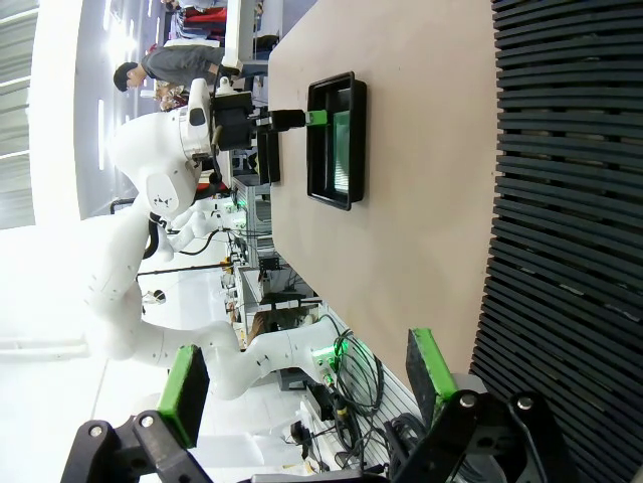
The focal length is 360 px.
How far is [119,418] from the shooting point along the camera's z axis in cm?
292.6

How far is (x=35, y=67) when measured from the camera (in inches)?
106.46

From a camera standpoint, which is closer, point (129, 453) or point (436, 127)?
point (129, 453)

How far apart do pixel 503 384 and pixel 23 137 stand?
4564 mm

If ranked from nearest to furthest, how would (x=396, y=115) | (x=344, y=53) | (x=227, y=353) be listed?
(x=396, y=115), (x=344, y=53), (x=227, y=353)

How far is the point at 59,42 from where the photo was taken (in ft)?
9.062

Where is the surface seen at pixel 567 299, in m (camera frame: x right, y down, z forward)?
(0.156, 0.032, 0.195)

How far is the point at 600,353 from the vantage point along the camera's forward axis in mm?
170

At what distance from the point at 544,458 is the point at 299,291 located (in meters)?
3.187

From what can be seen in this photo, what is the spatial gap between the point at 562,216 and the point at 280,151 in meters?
0.807

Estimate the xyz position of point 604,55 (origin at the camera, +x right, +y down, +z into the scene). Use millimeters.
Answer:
(162, -111, 143)

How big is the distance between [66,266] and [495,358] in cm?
446.1

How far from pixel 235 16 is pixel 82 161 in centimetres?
302.5

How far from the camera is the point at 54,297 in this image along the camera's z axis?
3.472 m

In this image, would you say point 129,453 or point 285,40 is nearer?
point 129,453

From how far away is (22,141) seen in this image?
2912mm

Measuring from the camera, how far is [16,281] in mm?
3208

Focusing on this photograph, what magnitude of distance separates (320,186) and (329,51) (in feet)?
0.786

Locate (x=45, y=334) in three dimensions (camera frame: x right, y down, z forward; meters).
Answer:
(-3.428, 1.046, 3.487)

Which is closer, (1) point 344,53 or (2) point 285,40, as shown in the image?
(1) point 344,53

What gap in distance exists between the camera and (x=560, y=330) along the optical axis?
0.201 metres

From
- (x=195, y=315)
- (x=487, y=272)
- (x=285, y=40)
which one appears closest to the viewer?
(x=487, y=272)

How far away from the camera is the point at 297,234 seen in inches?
33.17
